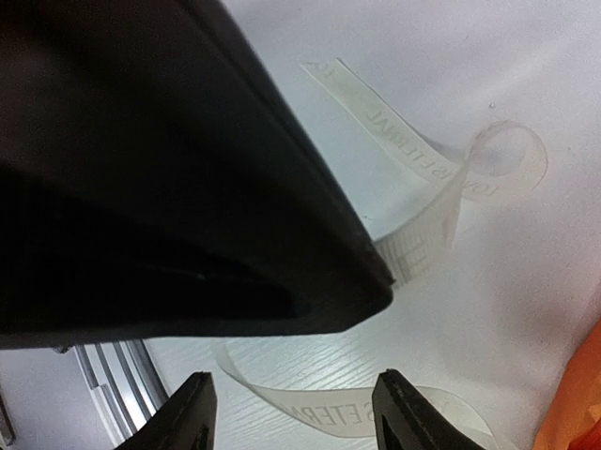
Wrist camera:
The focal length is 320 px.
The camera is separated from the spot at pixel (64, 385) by 27.6 cm.
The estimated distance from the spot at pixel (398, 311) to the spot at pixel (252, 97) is 18.0 cm.
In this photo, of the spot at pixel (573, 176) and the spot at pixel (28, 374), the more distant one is the spot at pixel (28, 374).
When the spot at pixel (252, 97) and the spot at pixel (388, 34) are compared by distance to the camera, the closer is the spot at pixel (252, 97).
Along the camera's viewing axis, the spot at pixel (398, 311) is 18.5 cm out.
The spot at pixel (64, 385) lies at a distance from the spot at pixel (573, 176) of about 50.9 cm.
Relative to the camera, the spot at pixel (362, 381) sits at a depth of 18.5 cm.
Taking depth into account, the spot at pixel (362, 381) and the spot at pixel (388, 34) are 25.2 cm apart.
